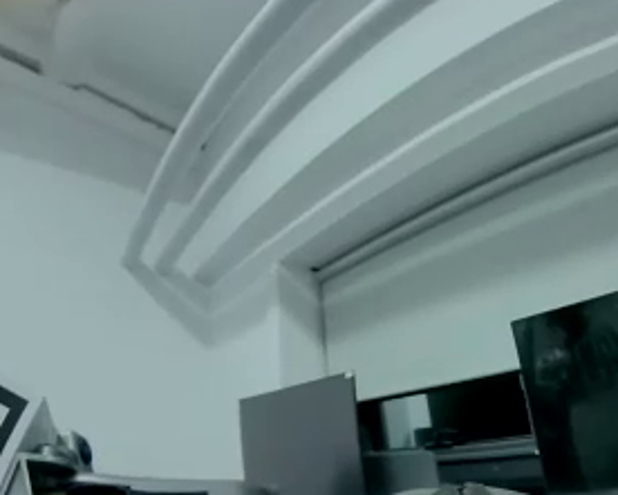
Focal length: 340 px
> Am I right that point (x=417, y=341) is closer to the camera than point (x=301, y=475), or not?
No.
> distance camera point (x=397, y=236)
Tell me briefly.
Estimated at 1.20 m.
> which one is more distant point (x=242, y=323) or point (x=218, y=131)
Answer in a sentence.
That would be point (x=218, y=131).
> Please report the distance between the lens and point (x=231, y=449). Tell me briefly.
About 1.54 m from the camera.
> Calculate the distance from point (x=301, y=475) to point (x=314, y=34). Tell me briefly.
Somewhere around 2.06 m.
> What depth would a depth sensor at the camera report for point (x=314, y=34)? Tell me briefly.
Around 1.88 m.
